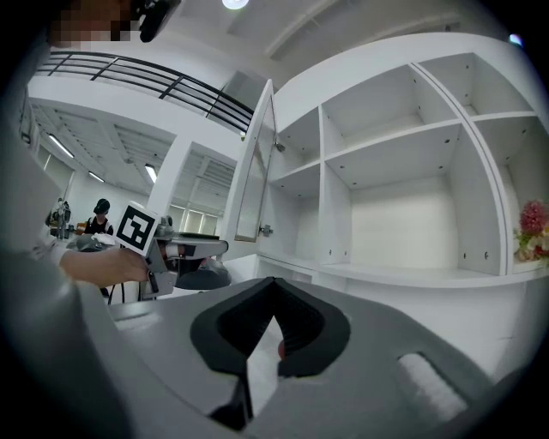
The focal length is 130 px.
Q: How far back from the lens is the surface at (298, 156)? Round it.
A: 73 centimetres
Q: Estimate depth: the surface at (205, 114). Round it.
A: 154 centimetres
Q: If I'm looking through this camera, how far away is the surface at (366, 155)? Round it.
A: 30 centimetres
Q: The surface at (326, 262) vs the surface at (235, 138): is the first one nearer the camera?
A: yes
Q: Which one's nearer, the surface at (344, 134) or the surface at (323, 123)?
A: the surface at (323, 123)
Q: what is distance between the surface at (205, 114) and the surface at (298, 156)
Round it.
A: 188 centimetres
